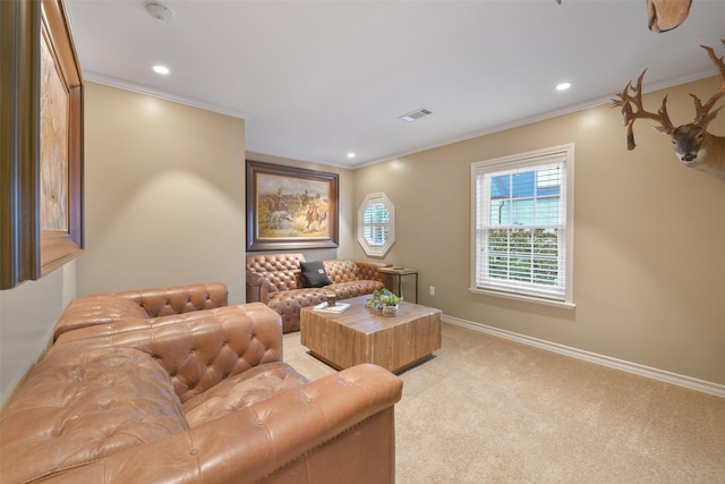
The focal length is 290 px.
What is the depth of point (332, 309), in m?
3.052
